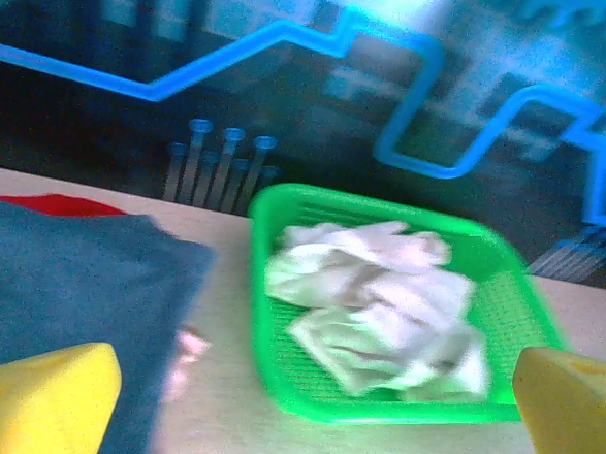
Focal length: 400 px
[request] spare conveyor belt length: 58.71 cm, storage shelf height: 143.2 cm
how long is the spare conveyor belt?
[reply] The spare conveyor belt is 58.71 cm long.
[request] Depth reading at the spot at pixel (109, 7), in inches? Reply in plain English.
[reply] The spot at pixel (109, 7) has a depth from the camera of 14 inches.
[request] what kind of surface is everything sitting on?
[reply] A pale, light-coloured tabletop
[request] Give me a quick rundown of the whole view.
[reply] A green basket with crumpled white cloth in it sits on a pale surface, with a dark blue-grey piece of fabric to its left and a bit of red behind that. The backdrop is dark with bright blue circuit-style lines. Two yellow gripper fingers show at the lower left and right edges.
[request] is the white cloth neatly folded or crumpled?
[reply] Crumpled
